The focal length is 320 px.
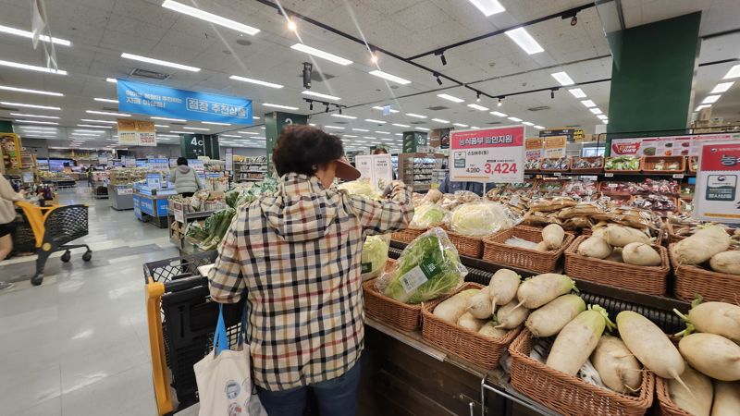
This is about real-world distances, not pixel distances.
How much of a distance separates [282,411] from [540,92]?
37.3 feet

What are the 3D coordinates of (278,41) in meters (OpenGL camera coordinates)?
(-1.70, 3.11, -5.88)

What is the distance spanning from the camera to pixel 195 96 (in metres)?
8.28

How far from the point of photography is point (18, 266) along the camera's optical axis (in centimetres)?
484

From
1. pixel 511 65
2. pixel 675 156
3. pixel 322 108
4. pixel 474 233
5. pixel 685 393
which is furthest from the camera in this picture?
pixel 322 108

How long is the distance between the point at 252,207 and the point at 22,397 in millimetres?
2620

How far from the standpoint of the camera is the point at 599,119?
50.8ft

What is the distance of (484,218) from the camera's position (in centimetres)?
172

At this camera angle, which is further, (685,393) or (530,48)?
(530,48)

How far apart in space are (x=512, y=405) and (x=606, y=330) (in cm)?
44

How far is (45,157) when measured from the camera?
2605cm

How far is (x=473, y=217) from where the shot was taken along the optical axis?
1740mm

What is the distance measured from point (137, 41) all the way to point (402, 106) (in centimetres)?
842

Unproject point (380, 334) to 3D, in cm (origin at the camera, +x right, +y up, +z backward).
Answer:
(5, -58, -144)

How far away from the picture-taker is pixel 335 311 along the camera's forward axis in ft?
3.62

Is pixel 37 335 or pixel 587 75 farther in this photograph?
pixel 587 75

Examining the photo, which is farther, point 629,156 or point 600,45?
point 600,45

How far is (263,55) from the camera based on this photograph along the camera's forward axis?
662cm

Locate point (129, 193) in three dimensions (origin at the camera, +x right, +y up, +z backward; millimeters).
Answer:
(-8820, 525, -11547)

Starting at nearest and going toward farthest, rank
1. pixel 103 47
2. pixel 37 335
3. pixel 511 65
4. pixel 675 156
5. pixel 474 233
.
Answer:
pixel 474 233
pixel 37 335
pixel 675 156
pixel 103 47
pixel 511 65

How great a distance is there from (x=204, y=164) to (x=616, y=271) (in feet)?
49.0

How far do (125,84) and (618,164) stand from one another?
9431 mm

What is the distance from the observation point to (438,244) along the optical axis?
1452 millimetres
